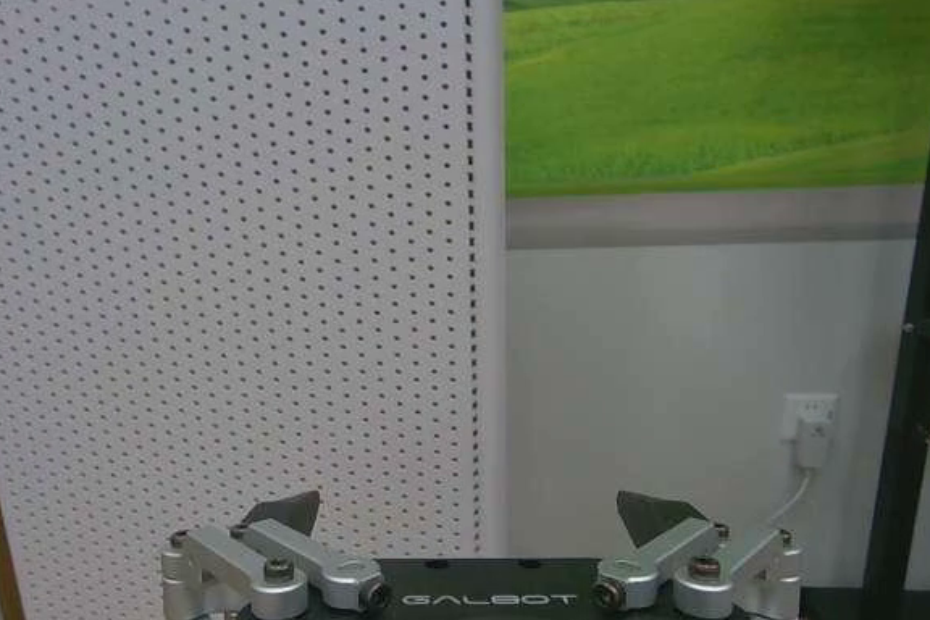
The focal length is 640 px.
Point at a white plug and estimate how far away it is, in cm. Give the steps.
Position in the image: (812, 441)
Edges: (813, 415), (813, 469)
Size in the image = 469 − 415 = 54 px
Actual size ≈ 9.2 cm
Distance from the camera = focal length × actual size / size in the image = 640 × 9.2 / 54 = 109.0 cm
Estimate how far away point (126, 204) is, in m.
0.592
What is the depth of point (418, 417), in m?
0.612
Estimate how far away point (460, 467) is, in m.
0.620
